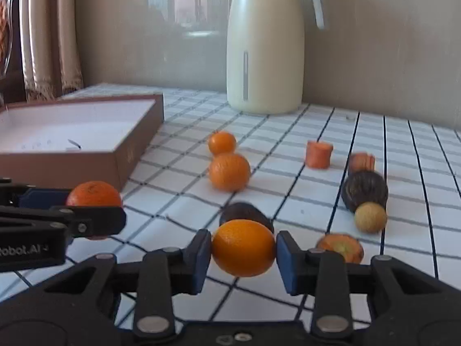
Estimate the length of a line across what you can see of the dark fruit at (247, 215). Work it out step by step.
True span ≈ 3.6 cm
Edge pixels: (222, 212), (269, 219)
Span in pixels = √((269 − 222)² + (219 − 212)²) = 48 px
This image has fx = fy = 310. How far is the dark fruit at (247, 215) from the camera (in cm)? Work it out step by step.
Distance from the camera = focal length × true span / span in pixels = 310 × 3.6 / 48 = 23.2 cm
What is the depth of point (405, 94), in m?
0.506
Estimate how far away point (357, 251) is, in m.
0.190
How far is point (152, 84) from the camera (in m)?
0.735
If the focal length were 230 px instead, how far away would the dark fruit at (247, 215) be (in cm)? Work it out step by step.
Distance from the camera = focal length × true span / span in pixels = 230 × 3.6 / 48 = 17.2 cm
